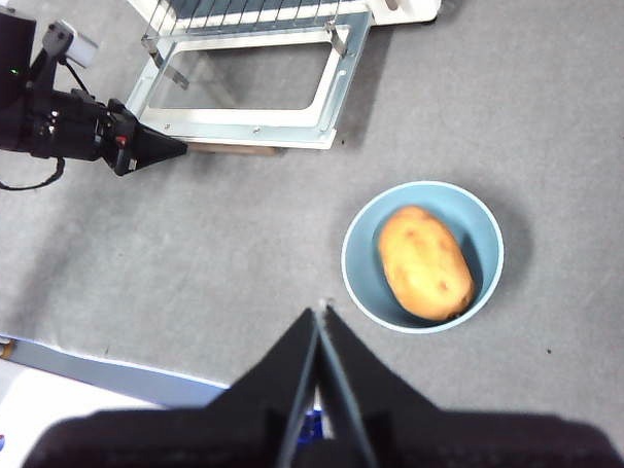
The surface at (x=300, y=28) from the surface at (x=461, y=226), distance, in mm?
300 millimetres
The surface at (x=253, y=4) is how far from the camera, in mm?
I'd say 521 millimetres.
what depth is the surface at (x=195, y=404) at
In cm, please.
Its depth is about 44 centimetres.
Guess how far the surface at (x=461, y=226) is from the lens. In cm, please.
38 centimetres, roughly.
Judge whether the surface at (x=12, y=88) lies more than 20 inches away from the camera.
no
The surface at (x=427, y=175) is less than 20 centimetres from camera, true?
no
